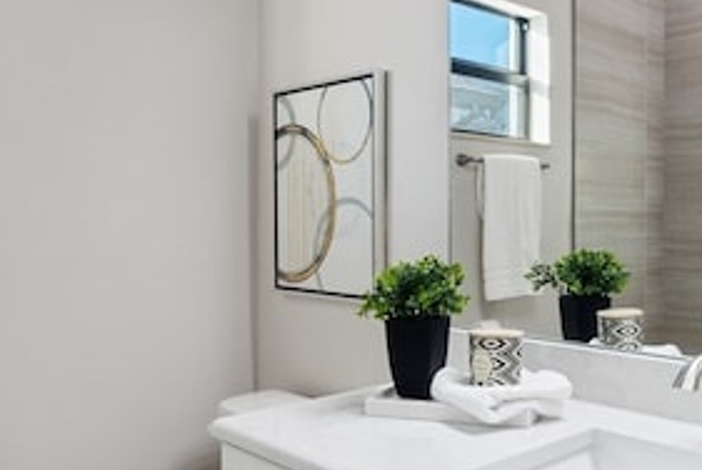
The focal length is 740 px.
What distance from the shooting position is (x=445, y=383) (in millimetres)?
1321

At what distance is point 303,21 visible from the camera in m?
2.18

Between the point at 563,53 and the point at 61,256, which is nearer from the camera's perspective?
the point at 563,53

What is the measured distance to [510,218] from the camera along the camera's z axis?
1571mm

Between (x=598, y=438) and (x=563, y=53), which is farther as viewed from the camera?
(x=563, y=53)

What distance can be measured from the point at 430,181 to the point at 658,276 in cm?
63

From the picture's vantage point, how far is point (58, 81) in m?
2.08

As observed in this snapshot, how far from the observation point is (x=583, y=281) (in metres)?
1.42

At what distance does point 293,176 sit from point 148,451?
2.81 feet

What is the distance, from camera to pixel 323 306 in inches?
83.6

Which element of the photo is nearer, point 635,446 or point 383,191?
point 635,446

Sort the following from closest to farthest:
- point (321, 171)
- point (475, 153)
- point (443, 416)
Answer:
point (443, 416), point (475, 153), point (321, 171)

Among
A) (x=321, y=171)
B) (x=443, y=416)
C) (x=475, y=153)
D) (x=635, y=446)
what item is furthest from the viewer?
(x=321, y=171)

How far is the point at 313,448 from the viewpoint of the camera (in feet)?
3.97

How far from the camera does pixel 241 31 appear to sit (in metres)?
2.36

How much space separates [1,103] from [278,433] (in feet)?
3.90

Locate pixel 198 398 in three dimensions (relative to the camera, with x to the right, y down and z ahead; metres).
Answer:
(-0.42, 0.47, 2.32)

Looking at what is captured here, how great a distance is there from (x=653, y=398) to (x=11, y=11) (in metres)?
1.76

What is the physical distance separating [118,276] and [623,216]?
1401 millimetres

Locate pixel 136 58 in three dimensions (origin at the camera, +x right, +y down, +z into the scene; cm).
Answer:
(-56, -49, 219)

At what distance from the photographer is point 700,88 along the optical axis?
1201 millimetres

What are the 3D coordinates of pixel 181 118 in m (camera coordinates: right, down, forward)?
(-0.46, -0.34, 2.26)

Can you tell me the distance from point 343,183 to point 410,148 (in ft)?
0.85
